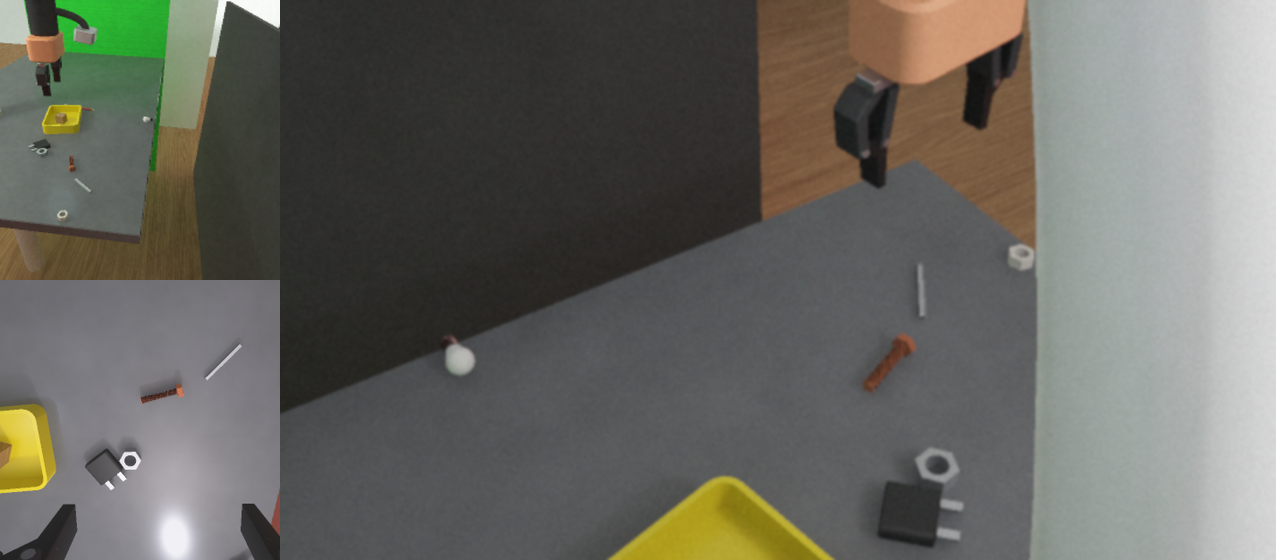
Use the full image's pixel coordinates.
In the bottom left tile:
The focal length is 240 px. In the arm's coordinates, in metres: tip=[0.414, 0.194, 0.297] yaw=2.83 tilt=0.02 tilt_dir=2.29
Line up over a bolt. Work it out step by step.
Bolt: at (164, 394)
Going straight down, the gripper lands at: (154, 409)
Error right in the image: about 0.014 m
Error up in the image: about 0.023 m
Image right, in the arm's axes = (cos(yaw), sin(yaw)) = (cos(2.83), sin(2.83)) = (-0.952, 0.307)
Image up, in the arm's axes = (-sin(yaw), cos(yaw)) = (-0.307, -0.952)
Move = error right * image right + error up * image up = 0.014 * (-0.952, 0.307) + 0.023 * (-0.307, -0.952) = (-0.020, -0.018) m
New position = tip + move = (0.414, 0.194) + (-0.020, -0.018) = (0.394, 0.176) m
Length of the move = sqrt((-0.020)^2 + (-0.018)^2) = 0.027 m
Lined up before the move (within 0.02 m)? 0.027 >= 0.02, so no
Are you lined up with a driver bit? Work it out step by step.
Driver bit: at (223, 361)
Going straight down, the gripper lands at: (154, 409)
Error right in the image: about 0.090 m
Error up in the image: about 0.064 m
Image right, in the arm's axes = (cos(yaw), sin(yaw)) = (cos(2.83), sin(2.83)) = (-0.952, 0.307)
Image up, in the arm's axes = (-sin(yaw), cos(yaw)) = (-0.307, -0.952)
Move = error right * image right + error up * image up = 0.090 * (-0.952, 0.307) + 0.064 * (-0.307, -0.952) = (-0.105, -0.033) m
New position = tip + move = (0.414, 0.194) + (-0.105, -0.033) = (0.309, 0.161) m
Length of the move = sqrt((-0.105)^2 + (-0.033)^2) = 0.110 m
Lined up (within 0.02 m)? 0.110 >= 0.02, so no
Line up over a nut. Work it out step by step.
Nut: at (130, 464)
Going straight down, the gripper lands at: (154, 409)
Error right in the image: about -0.032 m
Error up in the image: about -0.076 m
Image right, in the arm's axes = (cos(yaw), sin(yaw)) = (cos(2.83), sin(2.83)) = (-0.952, 0.307)
Image up, in the arm's axes = (-sin(yaw), cos(yaw)) = (-0.307, -0.952)
Move = error right * image right + error up * image up = -0.032 * (-0.952, 0.307) + (-0.076) * (-0.307, -0.952) = (0.054, 0.063) m
New position = tip + move = (0.414, 0.194) + (0.054, 0.063) = (0.468, 0.257) m
Length of the move = sqrt(0.054^2 + 0.063^2) = 0.083 m
Lined up before the move (within 0.02 m)? 0.083 >= 0.02, so no
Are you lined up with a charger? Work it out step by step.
Charger: at (105, 468)
Going straight down, the gripper lands at: (154, 409)
Error right in the image: about -0.066 m
Error up in the image: about -0.078 m
Image right, in the arm's axes = (cos(yaw), sin(yaw)) = (cos(2.83), sin(2.83)) = (-0.952, 0.307)
Image up, in the arm's axes = (-sin(yaw), cos(yaw)) = (-0.307, -0.952)
Move = error right * image right + error up * image up = -0.066 * (-0.952, 0.307) + (-0.078) * (-0.307, -0.952) = (0.087, 0.054) m
New position = tip + move = (0.414, 0.194) + (0.087, 0.054) = (0.501, 0.248) m
Length of the move = sqrt(0.087^2 + 0.054^2) = 0.102 m
Lined up (within 0.02 m)? 0.102 >= 0.02, so no
